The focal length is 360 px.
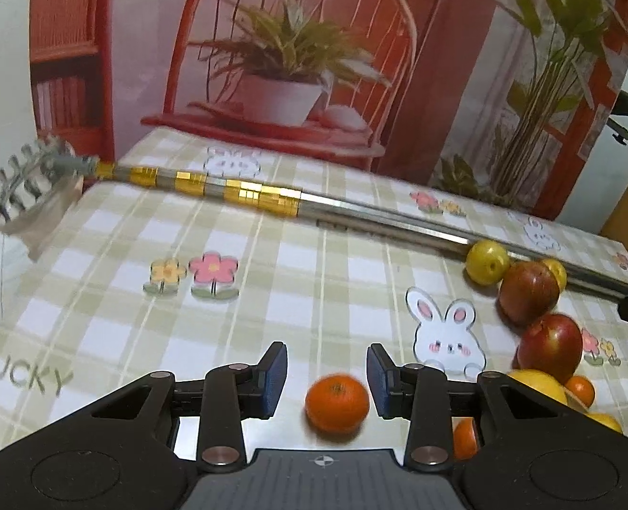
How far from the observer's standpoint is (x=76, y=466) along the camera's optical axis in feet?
0.15

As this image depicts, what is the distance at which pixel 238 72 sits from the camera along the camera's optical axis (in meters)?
0.55

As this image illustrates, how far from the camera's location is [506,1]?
44.4cm

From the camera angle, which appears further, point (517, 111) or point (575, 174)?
point (575, 174)

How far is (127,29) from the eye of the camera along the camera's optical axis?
0.46m

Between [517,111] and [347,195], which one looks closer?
[347,195]

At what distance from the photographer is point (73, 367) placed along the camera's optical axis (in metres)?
0.20

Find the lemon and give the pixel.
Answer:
[538, 384]

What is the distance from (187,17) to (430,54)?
42.2 cm

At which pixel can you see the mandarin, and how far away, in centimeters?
(336,403), 19.7 centimeters

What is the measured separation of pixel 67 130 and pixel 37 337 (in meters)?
0.55

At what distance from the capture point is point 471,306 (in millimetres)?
325

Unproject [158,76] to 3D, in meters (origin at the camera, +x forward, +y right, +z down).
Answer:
(0.533, -0.279, -0.320)

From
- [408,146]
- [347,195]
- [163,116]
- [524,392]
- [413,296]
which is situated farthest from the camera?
[408,146]

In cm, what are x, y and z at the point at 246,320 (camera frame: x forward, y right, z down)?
(26.3, -5.2, 4.9)

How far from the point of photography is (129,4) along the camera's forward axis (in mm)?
429

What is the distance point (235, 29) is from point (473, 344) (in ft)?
1.87

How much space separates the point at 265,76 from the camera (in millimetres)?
557

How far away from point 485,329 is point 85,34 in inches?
29.53
